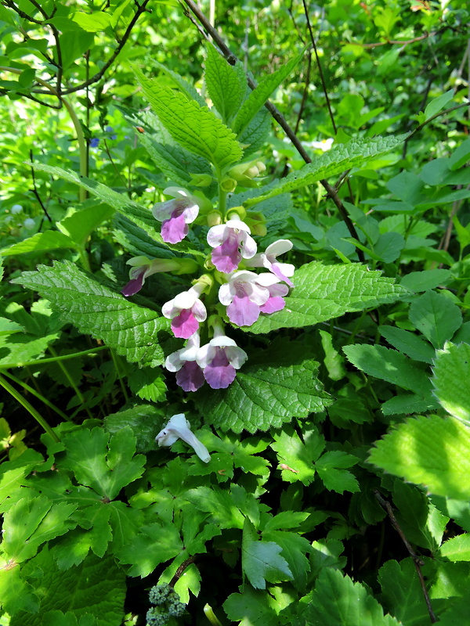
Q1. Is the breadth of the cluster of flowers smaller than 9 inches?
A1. yes

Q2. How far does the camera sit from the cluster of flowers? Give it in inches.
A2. 12.3

